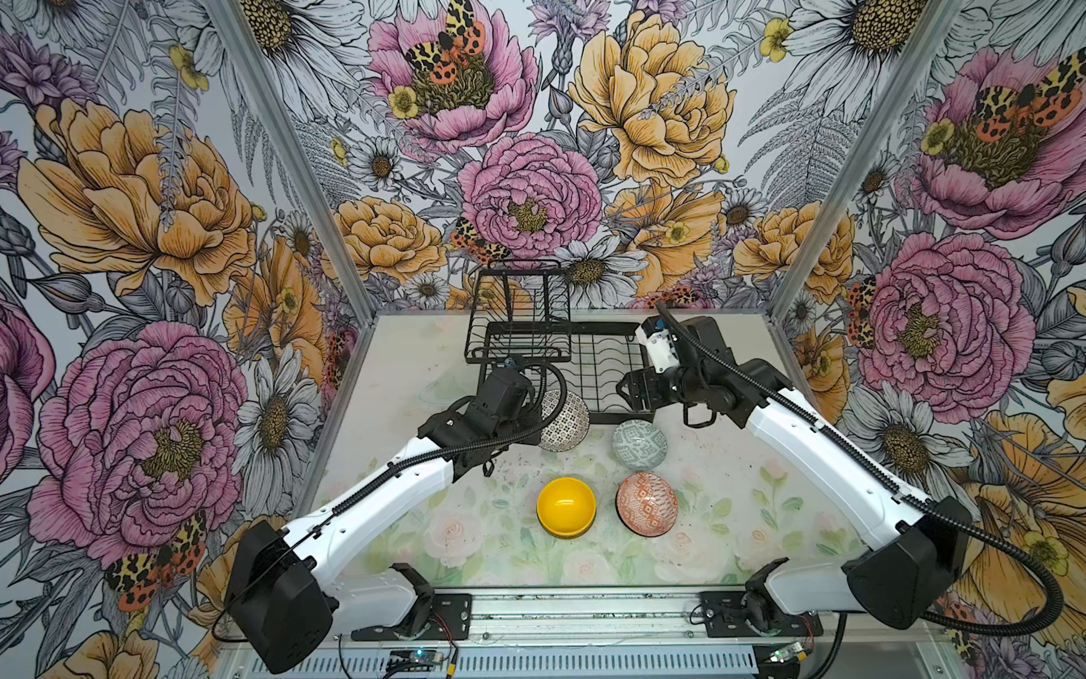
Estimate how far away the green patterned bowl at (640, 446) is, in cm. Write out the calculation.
True span: about 12.2 cm
Edges: (620, 466), (660, 427)
Apparent span = sqrt((660 - 620)^2 + (466 - 427)^2) = 56 px
Focal length: about 430 px
Distance = focal length * true span / apparent span = 430 * 12.2 / 56 = 93.7 cm
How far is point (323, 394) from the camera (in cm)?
106.0
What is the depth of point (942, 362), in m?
0.75
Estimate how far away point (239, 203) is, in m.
0.77
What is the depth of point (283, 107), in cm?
84.5
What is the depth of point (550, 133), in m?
0.90
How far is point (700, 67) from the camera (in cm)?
81.2
